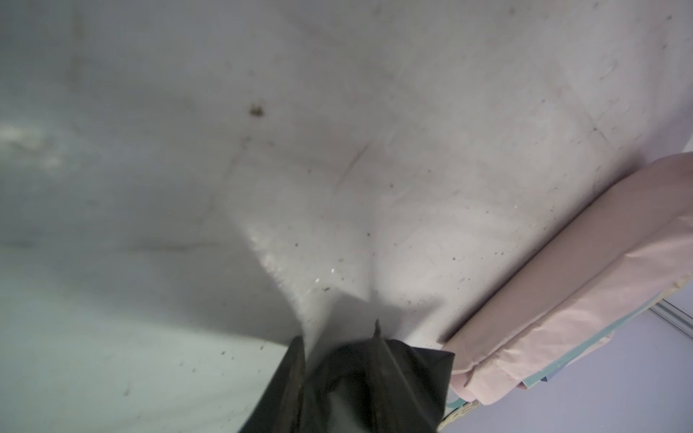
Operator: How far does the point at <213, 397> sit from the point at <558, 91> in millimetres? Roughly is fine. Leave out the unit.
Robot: 154
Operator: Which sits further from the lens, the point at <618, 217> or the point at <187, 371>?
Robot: point at <618, 217>
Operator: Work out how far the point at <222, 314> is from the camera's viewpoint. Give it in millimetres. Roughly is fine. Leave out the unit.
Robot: 70
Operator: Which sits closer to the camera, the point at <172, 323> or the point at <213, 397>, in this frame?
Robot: point at <172, 323>
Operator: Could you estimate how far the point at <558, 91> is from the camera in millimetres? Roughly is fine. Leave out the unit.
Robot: 74
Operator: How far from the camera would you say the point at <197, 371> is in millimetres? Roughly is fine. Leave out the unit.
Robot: 80
